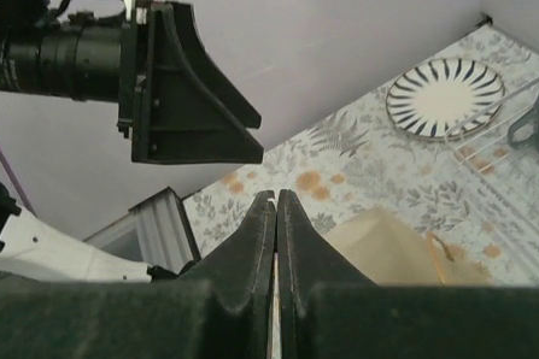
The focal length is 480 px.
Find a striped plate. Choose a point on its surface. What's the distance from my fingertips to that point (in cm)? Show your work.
Where the fingertips would meet: pixel (278, 201), depth ≈ 14.9 cm
Striped plate: pixel (441, 92), depth ≈ 86.7 cm
Forward = object depth − fingertip depth = 86.7 − 14.9 = 71.8 cm
Right of the fingertips ≈ 29.3 cm
Down from the fingertips ≈ -10.7 cm
Total distance = √(forward² + right² + down²) = √(71.8² + 29.3² + (-10.7)²) = 78.3 cm
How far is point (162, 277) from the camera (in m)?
0.637
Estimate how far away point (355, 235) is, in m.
0.439
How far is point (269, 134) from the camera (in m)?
0.962
